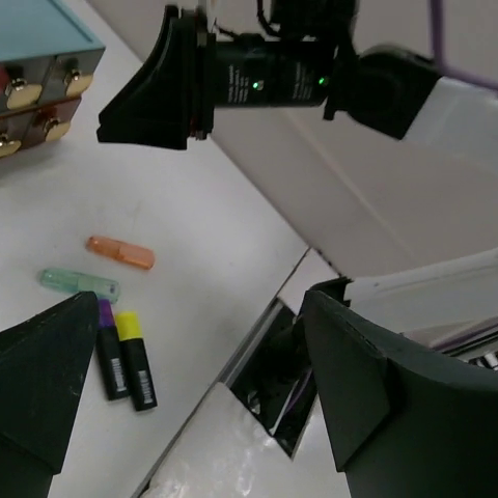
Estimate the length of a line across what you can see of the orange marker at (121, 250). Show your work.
Physical size ~ 8.5 cm
Edges: (87, 240), (153, 261)
Size in the image = sqrt((153 - 87)**2 + (261 - 240)**2) = 69 px
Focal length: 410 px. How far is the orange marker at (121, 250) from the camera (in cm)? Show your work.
Depth = focal length * physical size / size in the image = 410 * 8.5 / 69 = 50.5 cm
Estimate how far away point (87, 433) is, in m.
0.369
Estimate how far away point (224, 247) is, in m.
0.639
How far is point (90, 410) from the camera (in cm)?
38.1
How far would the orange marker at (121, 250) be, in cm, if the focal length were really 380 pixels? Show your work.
Depth = focal length * physical size / size in the image = 380 * 8.5 / 69 = 46.8 cm
